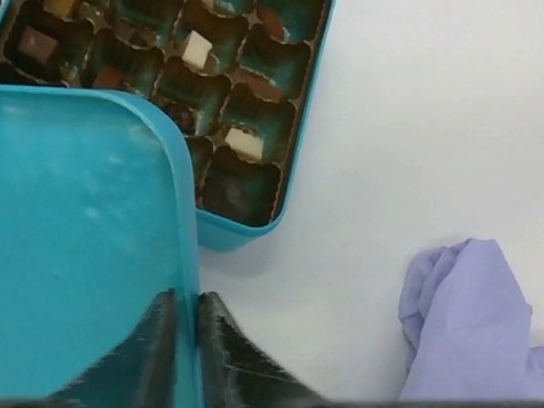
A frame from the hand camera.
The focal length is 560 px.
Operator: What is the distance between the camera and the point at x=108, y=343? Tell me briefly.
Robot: I'd say 153 mm.
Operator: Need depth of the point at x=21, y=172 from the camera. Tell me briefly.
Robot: The camera is 148 mm from the point at x=21, y=172.
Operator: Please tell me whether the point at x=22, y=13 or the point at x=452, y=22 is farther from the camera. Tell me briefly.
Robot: The point at x=452, y=22 lies farther out.
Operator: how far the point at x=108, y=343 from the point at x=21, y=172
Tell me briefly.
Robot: Just about 55 mm.
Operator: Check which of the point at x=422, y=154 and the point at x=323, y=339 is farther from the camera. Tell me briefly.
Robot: The point at x=422, y=154 is further.
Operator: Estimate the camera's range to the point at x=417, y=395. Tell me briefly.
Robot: About 317 mm from the camera.
